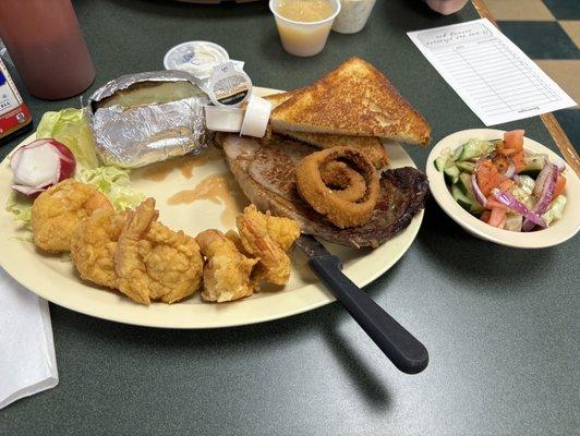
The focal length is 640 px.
Does the paper order slip at (491,71) stretch wider than 7.4 inches? True or false? False
What's the depth to the grilled steak at (286,201)? Measure in inches. Round it. Number only. 20
In this picture, how far from the camera is the black-handled knife at (365,310)? Measure in inches. Round it. Number only. 17
Planning a pinch grasp on the aluminum foil wrapper at (147,123): how wide is it? Measure in inches. Round it. Number only. 3
